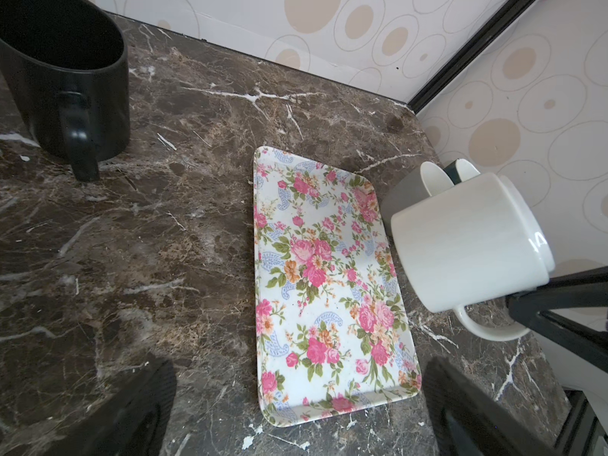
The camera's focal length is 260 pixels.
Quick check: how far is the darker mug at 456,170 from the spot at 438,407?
38.3cm

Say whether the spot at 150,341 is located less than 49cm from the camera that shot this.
yep

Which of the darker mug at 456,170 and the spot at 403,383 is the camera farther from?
the darker mug at 456,170

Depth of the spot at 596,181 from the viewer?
49.9cm

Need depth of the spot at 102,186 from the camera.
23.9cm

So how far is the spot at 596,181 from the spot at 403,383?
54.2cm

